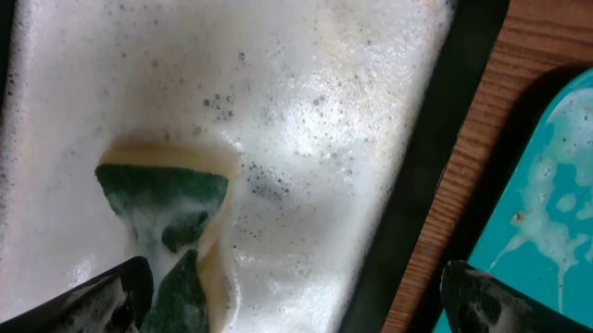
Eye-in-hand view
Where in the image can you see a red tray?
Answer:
I'd need a view that shows the red tray, and this one doesn't.
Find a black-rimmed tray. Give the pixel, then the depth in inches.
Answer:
x=435, y=176, 5.1 inches
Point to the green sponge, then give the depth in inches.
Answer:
x=167, y=200, 4.8 inches
